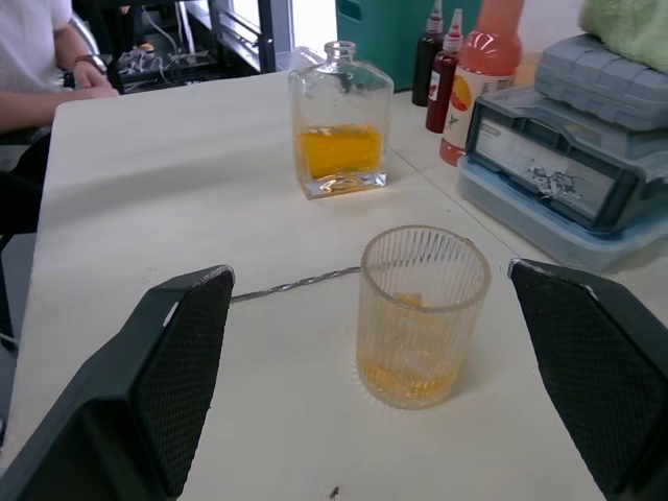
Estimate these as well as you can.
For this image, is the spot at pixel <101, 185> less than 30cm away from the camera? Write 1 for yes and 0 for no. 0
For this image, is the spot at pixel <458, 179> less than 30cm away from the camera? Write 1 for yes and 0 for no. 0
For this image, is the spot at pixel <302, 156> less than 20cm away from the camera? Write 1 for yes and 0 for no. 0
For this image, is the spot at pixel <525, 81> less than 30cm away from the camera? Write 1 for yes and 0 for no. 0
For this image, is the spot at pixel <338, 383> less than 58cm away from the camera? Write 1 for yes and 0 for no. 1
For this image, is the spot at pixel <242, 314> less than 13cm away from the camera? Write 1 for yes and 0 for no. 0
